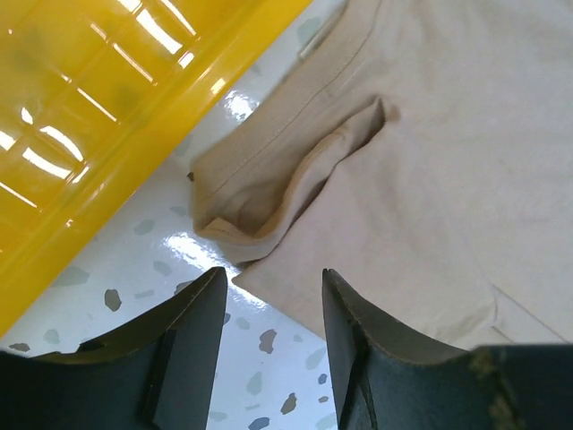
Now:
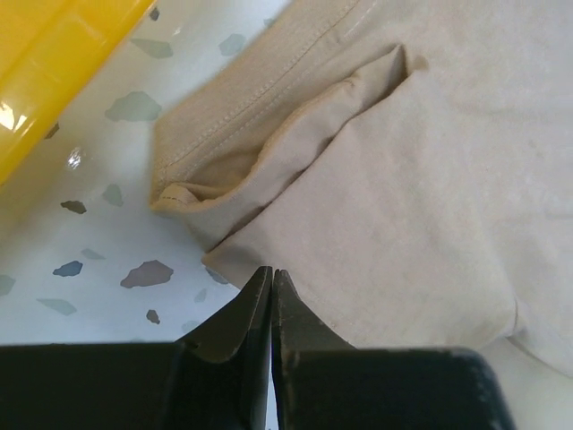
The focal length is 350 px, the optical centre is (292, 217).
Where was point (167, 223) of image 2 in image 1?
hidden
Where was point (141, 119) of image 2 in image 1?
[73, 284]
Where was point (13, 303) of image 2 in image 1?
out of view
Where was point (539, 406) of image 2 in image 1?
out of view
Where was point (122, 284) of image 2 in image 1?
hidden
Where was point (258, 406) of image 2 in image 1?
on the gripper
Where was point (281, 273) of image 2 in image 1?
on the gripper
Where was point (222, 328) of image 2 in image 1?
on the gripper
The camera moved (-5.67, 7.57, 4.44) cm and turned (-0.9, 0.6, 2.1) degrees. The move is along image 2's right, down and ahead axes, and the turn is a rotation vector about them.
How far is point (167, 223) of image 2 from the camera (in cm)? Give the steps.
Match in image 1: hidden, so can't triangulate
Depth by eye ≈ 15.5 cm
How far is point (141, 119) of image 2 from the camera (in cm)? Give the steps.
Match in image 1: (73, 284)
Lens distortion: small
Corrected for the turn = (73, 284) rotated by (0.9, -0.6, -2.1) degrees = (71, 287)
Shift in y = 287 - 119 = 168 px
Pixels from centre = 287 - 217 = 70 px
Depth = (focal length × move down - pixels from centre × move ahead) / shift = (350 × 7.57 - 70 × 4.44) / 168 = (2649.5 - 310.8) / 168 = 2338.7 / 168 = 13.9 cm
